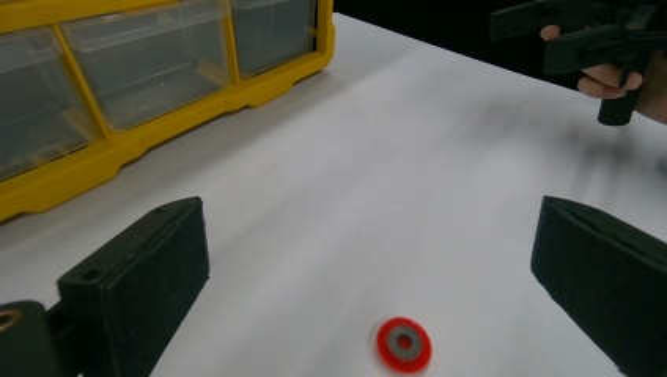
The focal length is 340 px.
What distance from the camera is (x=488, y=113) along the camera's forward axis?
1.214 feet

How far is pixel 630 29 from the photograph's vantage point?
215mm

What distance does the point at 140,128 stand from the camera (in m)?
0.265

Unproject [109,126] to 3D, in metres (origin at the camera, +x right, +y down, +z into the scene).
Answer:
(-0.164, -0.046, 0.248)

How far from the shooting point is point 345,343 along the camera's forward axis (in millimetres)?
184

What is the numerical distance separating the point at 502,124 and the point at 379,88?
138mm

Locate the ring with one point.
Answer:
(403, 344)

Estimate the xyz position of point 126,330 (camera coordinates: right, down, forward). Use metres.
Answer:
(-0.036, 0.025, 0.058)

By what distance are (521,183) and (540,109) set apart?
0.149 metres

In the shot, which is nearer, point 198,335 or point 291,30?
point 198,335

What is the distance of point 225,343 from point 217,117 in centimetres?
21.8

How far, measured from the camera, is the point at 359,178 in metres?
0.280

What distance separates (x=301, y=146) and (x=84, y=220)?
169mm

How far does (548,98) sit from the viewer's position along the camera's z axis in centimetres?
40.7

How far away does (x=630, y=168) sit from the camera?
1.038ft

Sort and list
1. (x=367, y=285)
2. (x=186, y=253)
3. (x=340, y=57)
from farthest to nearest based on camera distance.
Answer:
(x=340, y=57), (x=367, y=285), (x=186, y=253)

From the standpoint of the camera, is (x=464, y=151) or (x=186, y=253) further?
(x=464, y=151)

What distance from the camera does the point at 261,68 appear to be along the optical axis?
343 millimetres
